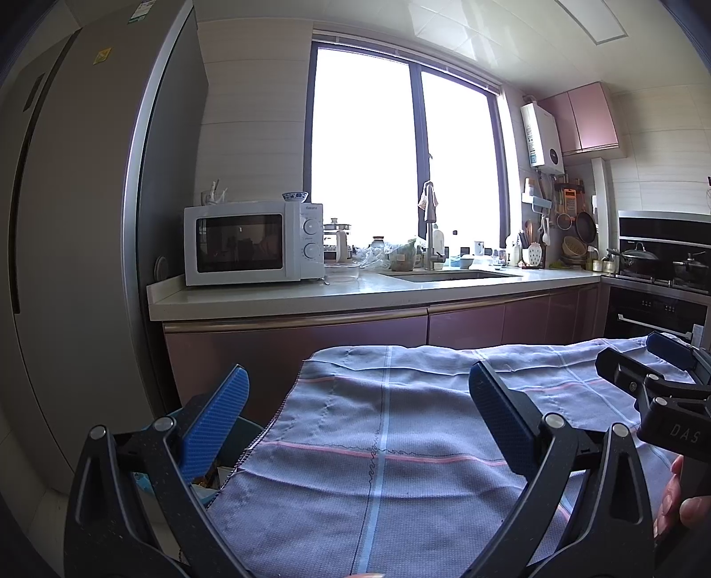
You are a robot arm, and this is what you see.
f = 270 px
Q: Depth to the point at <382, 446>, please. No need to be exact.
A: 24 centimetres
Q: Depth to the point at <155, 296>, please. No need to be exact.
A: 55 centimetres
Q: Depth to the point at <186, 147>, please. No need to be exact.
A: 80 centimetres
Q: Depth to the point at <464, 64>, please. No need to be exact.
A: 138 centimetres
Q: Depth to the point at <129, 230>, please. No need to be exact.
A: 44 centimetres
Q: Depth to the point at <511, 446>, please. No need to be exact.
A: 7 centimetres
